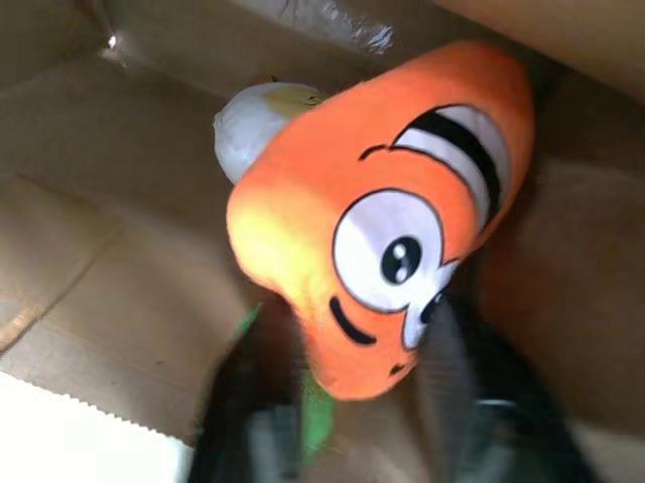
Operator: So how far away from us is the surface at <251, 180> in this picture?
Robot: 3 inches
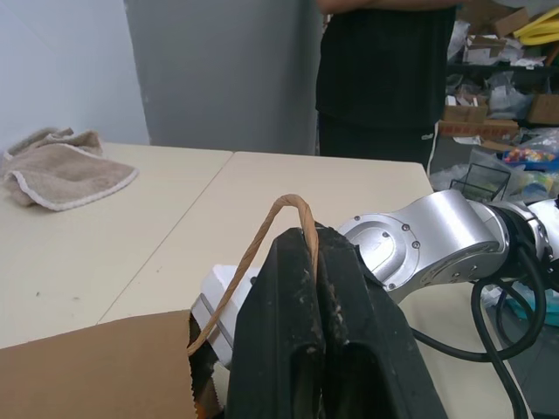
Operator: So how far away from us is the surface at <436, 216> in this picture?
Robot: 9 inches
